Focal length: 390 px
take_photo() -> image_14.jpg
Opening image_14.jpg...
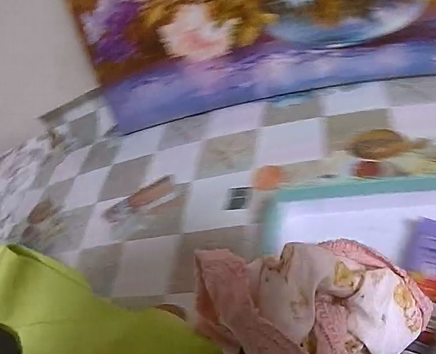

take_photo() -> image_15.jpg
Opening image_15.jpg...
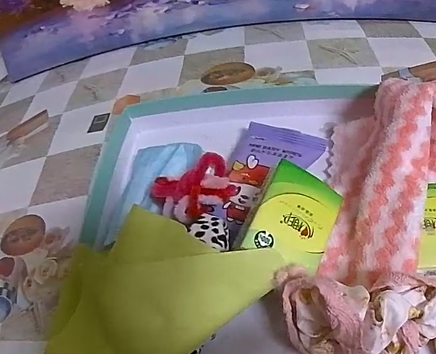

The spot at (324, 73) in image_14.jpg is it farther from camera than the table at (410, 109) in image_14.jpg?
Yes
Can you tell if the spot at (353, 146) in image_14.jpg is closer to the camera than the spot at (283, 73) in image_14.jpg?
Yes
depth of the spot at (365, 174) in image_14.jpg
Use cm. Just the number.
30.3
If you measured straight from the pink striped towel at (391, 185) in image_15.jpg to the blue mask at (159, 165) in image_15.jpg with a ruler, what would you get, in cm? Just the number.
15.7
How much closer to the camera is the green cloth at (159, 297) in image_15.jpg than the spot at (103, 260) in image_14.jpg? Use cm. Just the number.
18.3
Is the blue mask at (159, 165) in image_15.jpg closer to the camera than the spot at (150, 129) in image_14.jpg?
Yes
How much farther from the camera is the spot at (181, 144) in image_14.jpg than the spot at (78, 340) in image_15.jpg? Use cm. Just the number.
24.7
